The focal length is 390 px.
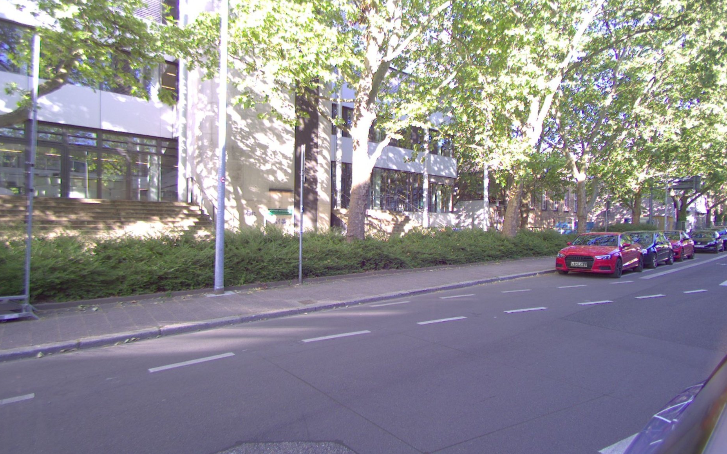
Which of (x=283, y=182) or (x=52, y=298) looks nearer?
(x=52, y=298)

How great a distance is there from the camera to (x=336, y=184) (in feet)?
70.3

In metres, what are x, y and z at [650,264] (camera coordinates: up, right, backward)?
(-1.48, 11.71, -16.18)

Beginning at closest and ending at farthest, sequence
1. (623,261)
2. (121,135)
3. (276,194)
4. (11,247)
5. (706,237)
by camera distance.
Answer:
(11,247), (623,261), (276,194), (121,135), (706,237)

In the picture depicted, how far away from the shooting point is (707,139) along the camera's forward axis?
28.4 meters

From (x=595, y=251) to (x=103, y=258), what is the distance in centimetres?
1331

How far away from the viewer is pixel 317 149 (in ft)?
63.2

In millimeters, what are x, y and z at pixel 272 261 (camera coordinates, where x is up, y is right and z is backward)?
(-797, -2177, -9286)

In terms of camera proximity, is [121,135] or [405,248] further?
[121,135]

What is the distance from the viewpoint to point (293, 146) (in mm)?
18376

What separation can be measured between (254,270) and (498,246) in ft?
34.3

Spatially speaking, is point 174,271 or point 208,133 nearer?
point 174,271

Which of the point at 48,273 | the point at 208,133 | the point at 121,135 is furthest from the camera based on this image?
the point at 121,135

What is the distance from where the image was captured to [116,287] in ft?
23.0

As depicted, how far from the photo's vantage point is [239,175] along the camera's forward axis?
16.7 metres

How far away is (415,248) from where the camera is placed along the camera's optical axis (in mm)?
12849

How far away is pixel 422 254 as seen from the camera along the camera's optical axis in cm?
1270

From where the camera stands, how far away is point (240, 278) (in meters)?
8.60

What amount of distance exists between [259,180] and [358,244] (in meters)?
8.02

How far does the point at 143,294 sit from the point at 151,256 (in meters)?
1.03

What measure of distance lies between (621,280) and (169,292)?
1179cm

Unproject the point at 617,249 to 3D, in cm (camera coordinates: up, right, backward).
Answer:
(-68, 788, -1230)

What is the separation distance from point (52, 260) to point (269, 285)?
3.97 metres
